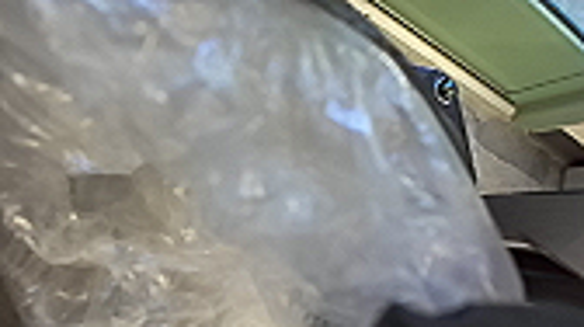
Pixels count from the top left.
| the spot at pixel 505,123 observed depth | 45.9 inches |
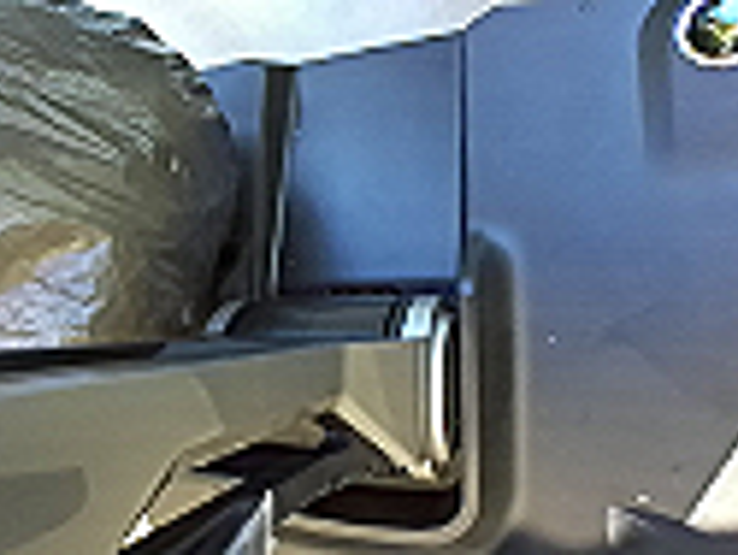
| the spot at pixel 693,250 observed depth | 13.9 inches |
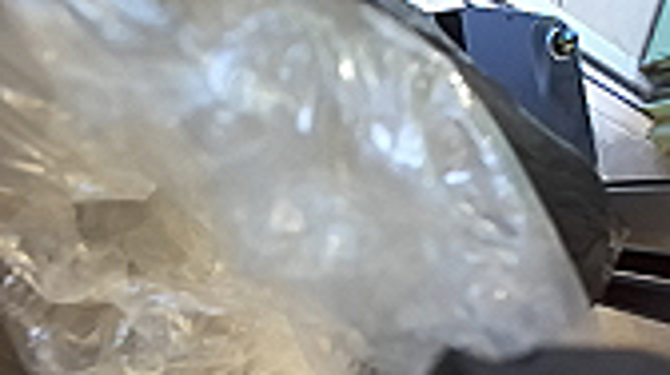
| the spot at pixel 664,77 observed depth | 42.1 inches |
